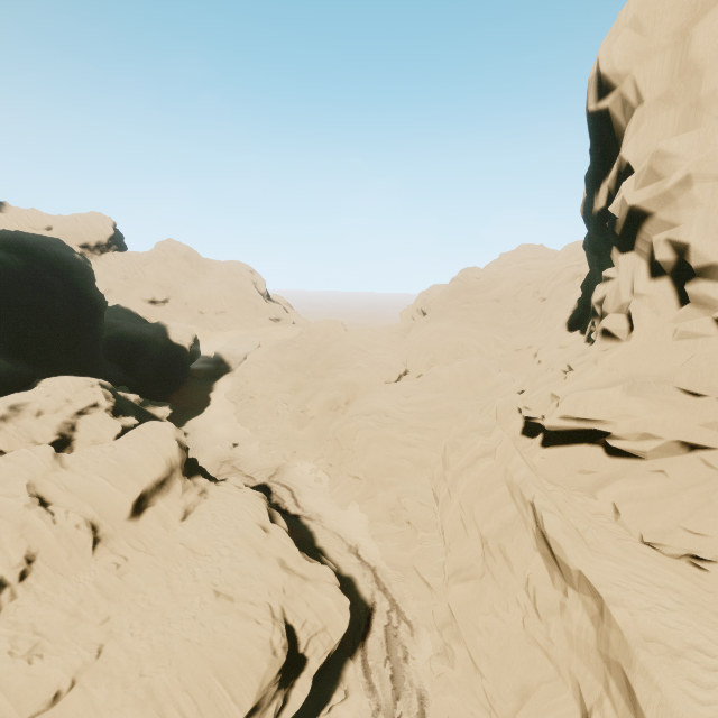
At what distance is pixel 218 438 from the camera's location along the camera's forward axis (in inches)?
2072

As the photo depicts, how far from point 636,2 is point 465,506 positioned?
17.0 metres

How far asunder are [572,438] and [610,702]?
23.4 ft

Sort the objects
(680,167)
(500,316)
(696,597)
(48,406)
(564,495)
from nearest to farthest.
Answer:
(696,597)
(680,167)
(564,495)
(48,406)
(500,316)

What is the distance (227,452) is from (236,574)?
2783 cm

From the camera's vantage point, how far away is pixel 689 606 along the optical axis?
8336 millimetres

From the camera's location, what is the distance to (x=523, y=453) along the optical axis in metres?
13.4

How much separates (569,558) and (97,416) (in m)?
45.3

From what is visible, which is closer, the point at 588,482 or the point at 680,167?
the point at 680,167

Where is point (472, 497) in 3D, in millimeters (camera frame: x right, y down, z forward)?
(4574, 5566, 14422)

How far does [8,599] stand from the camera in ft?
54.1

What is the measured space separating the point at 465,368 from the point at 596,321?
23551 millimetres

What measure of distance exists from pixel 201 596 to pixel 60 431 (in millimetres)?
26693

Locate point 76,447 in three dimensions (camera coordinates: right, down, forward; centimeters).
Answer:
(-2780, 868, 3538)

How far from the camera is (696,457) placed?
35.3 ft

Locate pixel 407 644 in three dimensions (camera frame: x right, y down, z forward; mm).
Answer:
(3192, 18677, 23484)

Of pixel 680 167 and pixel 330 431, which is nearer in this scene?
pixel 680 167

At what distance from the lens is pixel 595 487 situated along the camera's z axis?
12219 millimetres

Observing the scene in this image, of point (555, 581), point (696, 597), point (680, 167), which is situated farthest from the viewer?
point (555, 581)

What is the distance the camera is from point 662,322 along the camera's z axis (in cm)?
1139

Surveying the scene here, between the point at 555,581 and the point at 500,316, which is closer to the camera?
the point at 555,581

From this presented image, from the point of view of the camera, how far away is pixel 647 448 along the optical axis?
1106 centimetres

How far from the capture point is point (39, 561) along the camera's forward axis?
18391mm
